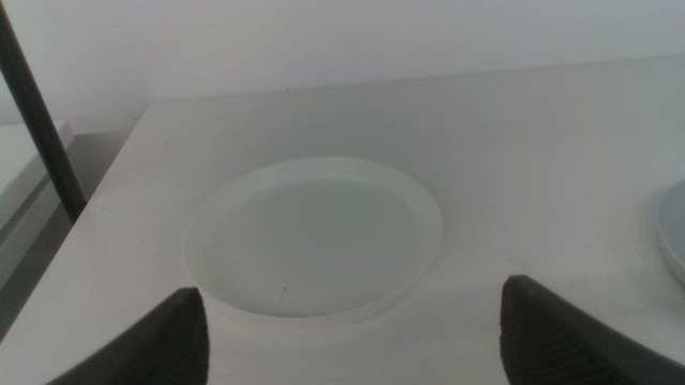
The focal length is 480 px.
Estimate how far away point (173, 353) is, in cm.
9.7
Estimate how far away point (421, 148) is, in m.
0.477
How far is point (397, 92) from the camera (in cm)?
60.0
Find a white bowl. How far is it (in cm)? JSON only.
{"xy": [311, 237], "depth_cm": 36.7}
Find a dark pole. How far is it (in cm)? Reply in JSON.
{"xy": [42, 112], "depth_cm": 38.6}
